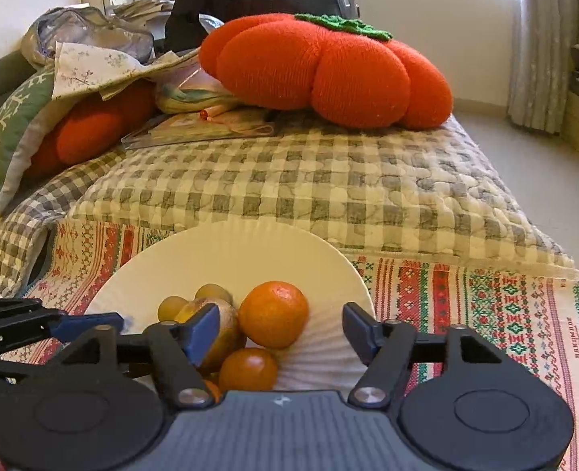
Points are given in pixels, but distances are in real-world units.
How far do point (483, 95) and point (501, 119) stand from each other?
0.690 feet

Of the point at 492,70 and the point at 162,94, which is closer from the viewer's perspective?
the point at 162,94

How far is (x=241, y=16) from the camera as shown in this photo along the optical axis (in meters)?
0.785

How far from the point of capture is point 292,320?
6.79 inches

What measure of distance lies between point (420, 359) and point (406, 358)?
1.9cm

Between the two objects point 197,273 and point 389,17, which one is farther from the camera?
point 389,17

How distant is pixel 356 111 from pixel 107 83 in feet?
1.288

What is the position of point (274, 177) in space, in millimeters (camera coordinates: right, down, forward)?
(-15, -55, 280)

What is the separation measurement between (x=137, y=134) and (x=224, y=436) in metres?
0.480

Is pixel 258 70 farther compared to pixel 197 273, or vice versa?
pixel 258 70

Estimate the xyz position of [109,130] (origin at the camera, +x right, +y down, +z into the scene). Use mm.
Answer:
(-323, -191, 445)

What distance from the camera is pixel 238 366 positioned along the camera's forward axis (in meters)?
0.156

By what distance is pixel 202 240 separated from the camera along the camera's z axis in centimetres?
25.5

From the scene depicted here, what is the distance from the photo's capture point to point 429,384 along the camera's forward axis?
0.056 meters

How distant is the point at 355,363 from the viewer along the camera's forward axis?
0.151 meters

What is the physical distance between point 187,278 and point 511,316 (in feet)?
0.906

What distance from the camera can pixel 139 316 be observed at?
213 millimetres

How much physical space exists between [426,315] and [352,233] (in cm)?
9.0

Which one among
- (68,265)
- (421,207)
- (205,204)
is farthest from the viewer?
(68,265)

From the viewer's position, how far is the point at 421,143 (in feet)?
0.999

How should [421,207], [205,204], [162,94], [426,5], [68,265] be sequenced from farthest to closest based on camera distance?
[426,5]
[162,94]
[68,265]
[205,204]
[421,207]

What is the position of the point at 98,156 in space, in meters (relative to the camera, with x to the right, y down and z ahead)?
(-0.356, -0.149, 0.462)

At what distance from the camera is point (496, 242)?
0.214m
